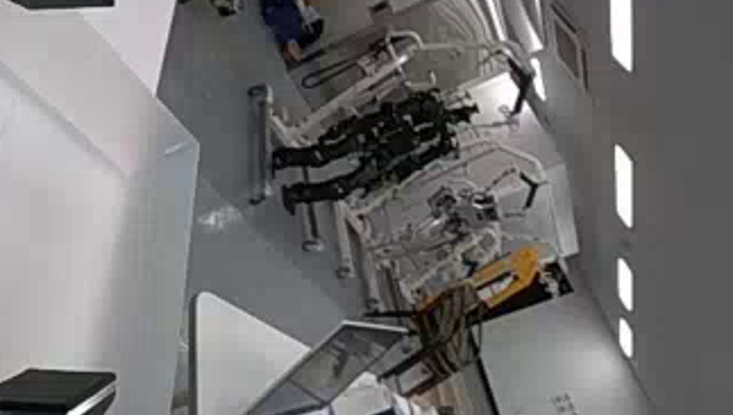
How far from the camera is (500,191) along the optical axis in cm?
402.2

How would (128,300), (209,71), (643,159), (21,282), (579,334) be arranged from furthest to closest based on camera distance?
(579,334) > (643,159) > (209,71) > (128,300) > (21,282)

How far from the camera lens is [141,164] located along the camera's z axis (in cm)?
51.0

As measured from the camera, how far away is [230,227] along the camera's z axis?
2.594 m

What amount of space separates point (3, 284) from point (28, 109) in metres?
0.163

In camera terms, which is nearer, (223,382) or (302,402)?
(223,382)

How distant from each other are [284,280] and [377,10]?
298.5 centimetres

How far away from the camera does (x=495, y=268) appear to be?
5.715m

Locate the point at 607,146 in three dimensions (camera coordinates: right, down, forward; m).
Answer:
(2.447, -0.628, 5.043)

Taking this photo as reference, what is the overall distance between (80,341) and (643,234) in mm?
5617

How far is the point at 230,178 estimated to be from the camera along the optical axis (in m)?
2.775

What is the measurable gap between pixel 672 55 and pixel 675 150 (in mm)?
836

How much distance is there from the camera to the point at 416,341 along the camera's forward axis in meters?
4.556

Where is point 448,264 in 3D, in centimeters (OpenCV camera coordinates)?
(84.2, 58.5, 517.6)

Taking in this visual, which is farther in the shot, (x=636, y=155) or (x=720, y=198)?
(x=636, y=155)

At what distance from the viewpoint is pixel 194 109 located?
2.652m

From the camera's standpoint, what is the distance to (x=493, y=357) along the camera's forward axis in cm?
868.6

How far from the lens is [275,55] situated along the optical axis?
457.9 cm

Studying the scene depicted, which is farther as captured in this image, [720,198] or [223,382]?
[720,198]

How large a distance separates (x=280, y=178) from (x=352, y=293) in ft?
3.854

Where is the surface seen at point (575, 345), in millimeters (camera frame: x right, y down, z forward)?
(3407, 2261, 8219)

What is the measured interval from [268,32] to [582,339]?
22.571 feet

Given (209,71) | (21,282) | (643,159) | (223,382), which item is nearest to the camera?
(21,282)
